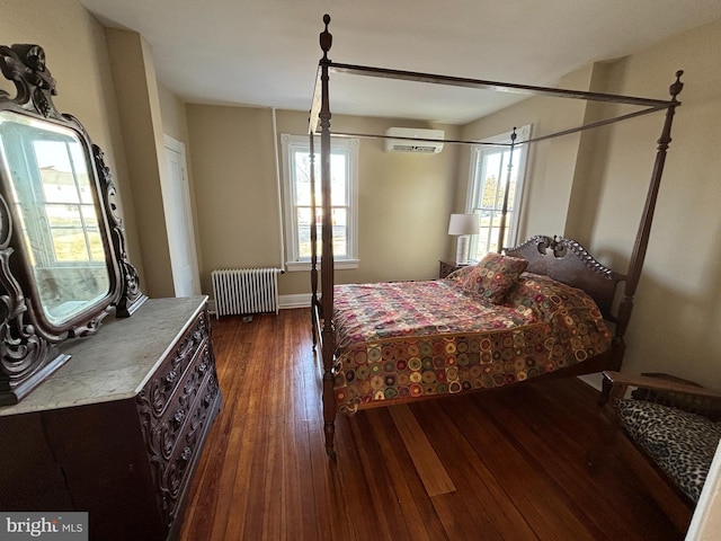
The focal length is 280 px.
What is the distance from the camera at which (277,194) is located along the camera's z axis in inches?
143

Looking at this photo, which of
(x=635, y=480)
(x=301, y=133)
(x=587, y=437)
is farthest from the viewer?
(x=301, y=133)

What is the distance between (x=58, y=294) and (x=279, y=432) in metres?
1.39

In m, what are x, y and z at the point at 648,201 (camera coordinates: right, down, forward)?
(1.86, -0.45, 1.83)

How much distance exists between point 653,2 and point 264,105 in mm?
3262

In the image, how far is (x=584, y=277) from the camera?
2.28m

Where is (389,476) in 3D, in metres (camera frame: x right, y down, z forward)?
(0.16, 1.15, 1.58)

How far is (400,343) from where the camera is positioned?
1715mm

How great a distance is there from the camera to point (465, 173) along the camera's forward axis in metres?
3.95

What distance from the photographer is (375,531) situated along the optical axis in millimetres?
1304

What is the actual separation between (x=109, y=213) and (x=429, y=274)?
3.83 m

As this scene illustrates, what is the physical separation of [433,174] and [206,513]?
4.12 m

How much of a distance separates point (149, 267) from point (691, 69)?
3878mm

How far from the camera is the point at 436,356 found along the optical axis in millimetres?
1745

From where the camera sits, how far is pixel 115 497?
107 cm

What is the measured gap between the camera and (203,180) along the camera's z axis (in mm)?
3422

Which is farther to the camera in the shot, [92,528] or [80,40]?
[80,40]

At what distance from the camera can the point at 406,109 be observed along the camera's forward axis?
11.1ft

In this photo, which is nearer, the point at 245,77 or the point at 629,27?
the point at 629,27

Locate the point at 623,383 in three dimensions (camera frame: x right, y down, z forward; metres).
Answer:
(1.35, 0.58, 1.45)

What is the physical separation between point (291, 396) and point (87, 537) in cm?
125

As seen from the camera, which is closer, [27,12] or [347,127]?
[27,12]

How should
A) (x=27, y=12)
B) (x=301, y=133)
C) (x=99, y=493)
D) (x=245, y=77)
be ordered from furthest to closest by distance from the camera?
(x=301, y=133) > (x=245, y=77) > (x=27, y=12) > (x=99, y=493)
